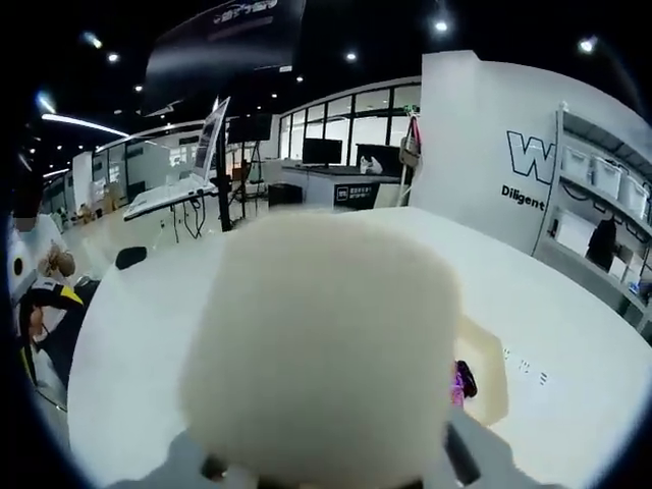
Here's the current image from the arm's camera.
### Depth of the point at column 462, row 334 from the viewer? Answer in m. Round it.
0.2

### The container at column 483, row 372 further away than the point at column 293, row 129? (Y/N)
N

### Can you tell how far the point at column 486, row 222 is from the camera? Answer in m. Round it.
1.9

### distance camera the point at column 366, row 198
Answer in m. Round it.
2.2

### Looking at this photo, what's the depth of the point at column 308, row 178? Answer in m. Round it.
2.2

### Give me the range from the camera to the point at column 440, row 213. Answer in m. Round it.
2.3

### Report the depth value at the point at column 400, row 153. Answer in m. Round it.
2.2

